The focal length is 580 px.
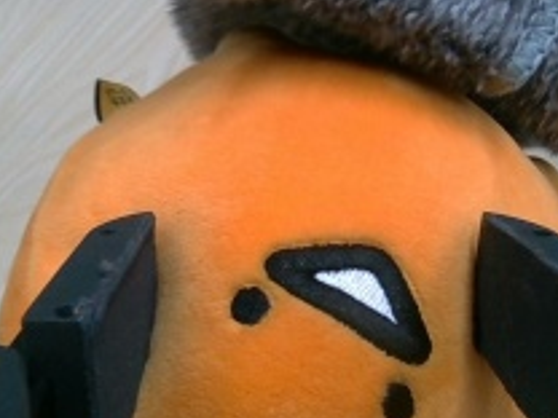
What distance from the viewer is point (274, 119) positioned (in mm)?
108

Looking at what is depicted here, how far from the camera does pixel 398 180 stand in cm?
9.6

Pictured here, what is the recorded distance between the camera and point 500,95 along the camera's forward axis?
0.125m

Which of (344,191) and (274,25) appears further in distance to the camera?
(274,25)

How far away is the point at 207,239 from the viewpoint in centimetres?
9.2

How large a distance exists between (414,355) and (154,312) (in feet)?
0.132

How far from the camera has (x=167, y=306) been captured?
9.0cm

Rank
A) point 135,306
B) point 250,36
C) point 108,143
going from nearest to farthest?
1. point 135,306
2. point 108,143
3. point 250,36

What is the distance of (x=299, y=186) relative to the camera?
95 mm

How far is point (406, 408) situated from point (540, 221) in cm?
4.8

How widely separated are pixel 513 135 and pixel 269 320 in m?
0.080

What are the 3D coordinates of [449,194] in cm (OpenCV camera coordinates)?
(2.8, -0.2, 9.7)

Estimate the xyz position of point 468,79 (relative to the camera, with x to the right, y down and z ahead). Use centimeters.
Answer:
(3.9, -2.7, 12.3)

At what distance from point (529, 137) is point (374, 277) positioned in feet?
0.217

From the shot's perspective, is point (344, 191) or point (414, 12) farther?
point (414, 12)

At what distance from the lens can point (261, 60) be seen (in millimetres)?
124

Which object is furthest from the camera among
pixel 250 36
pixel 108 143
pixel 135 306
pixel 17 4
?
pixel 17 4

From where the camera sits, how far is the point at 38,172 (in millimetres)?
257

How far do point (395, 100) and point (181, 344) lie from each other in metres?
0.067

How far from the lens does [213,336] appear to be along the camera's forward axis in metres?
0.087

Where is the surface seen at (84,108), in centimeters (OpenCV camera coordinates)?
(-9.9, -5.1, 29.3)

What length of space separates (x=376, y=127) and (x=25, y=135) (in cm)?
21.7

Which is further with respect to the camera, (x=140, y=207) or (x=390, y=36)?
(x=390, y=36)
